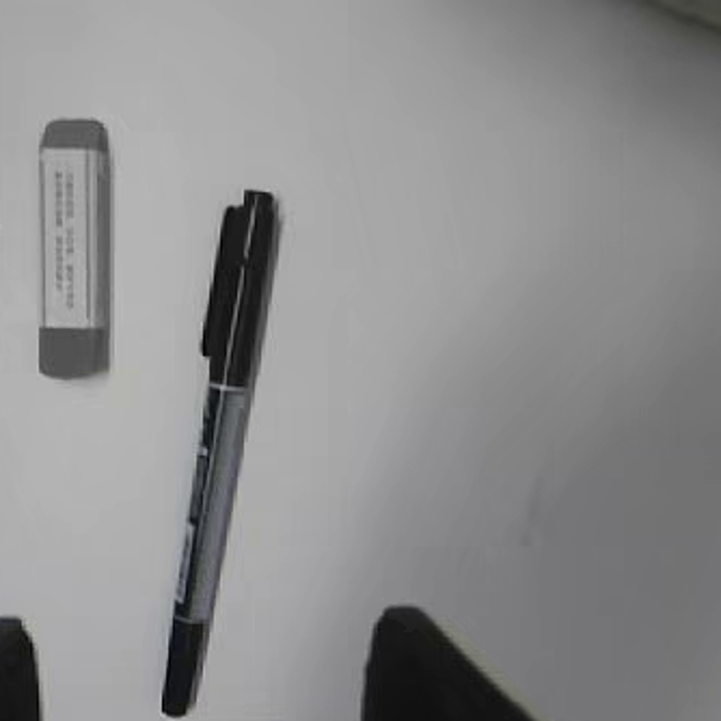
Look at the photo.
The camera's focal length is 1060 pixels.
How wide does the eraser near <72, 344> measure, in inches? Number only. Answer: 0.7
How long would the eraser near <72, 344> be if I held it up to a ruler, in inches? Number only. Answer: 2.6
How far from the black pen near <249, 225> is the eraser near <72, 344>, in inches? Number only. Answer: 2.1
